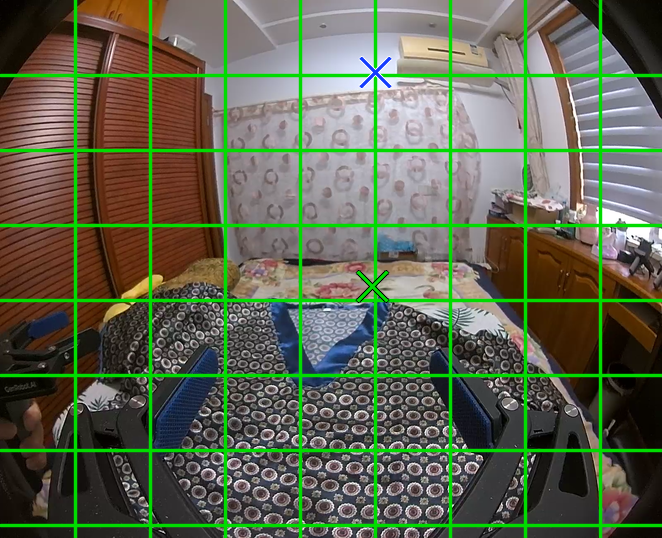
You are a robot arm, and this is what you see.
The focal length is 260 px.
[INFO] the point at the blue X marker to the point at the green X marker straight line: 1.8 metres
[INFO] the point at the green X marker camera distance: 1.3 metres
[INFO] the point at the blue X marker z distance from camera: 1.6 metres
